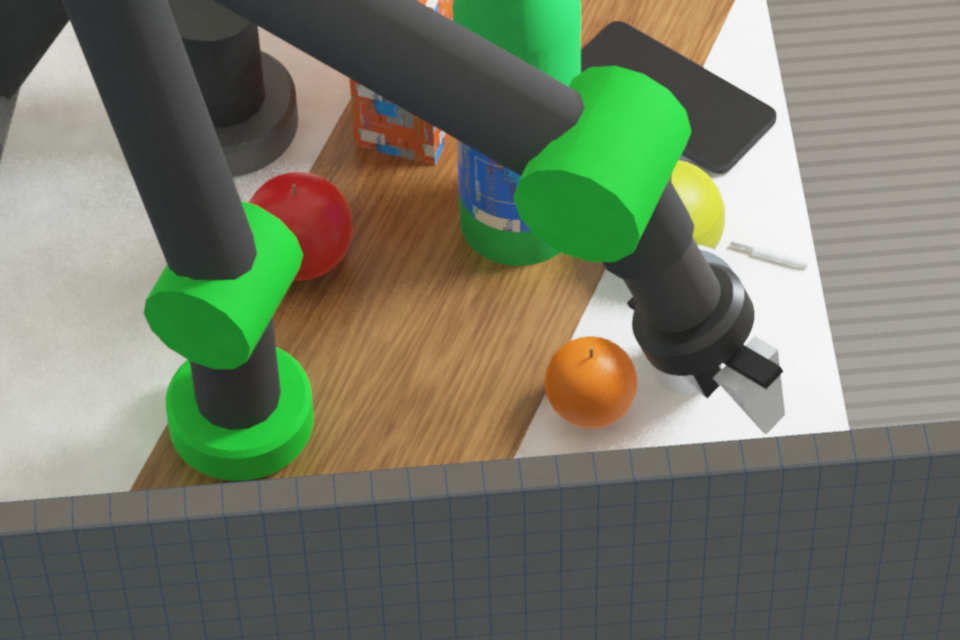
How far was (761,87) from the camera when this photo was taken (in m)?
2.54

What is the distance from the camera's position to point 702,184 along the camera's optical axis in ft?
7.85

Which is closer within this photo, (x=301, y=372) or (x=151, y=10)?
(x=151, y=10)

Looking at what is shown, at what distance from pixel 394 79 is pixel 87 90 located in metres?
0.68

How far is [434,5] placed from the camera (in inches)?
93.70

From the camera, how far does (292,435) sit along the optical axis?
2311mm

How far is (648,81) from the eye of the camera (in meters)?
1.93

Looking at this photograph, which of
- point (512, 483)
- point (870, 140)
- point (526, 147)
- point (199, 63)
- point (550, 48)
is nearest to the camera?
point (512, 483)

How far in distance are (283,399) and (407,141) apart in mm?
259

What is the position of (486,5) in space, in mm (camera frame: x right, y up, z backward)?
(4, 211, -2245)

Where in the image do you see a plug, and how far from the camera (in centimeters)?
(772, 254), 243.4 centimeters

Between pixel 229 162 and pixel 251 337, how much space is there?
1.029 feet

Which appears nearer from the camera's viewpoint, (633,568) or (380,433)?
(633,568)

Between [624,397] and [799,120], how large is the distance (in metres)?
1.11

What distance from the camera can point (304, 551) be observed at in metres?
1.71

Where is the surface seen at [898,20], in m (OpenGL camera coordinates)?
(0.433, 0.310, -3.451)

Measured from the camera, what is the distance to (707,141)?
2495 millimetres

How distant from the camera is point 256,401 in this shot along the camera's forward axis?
2.29 m
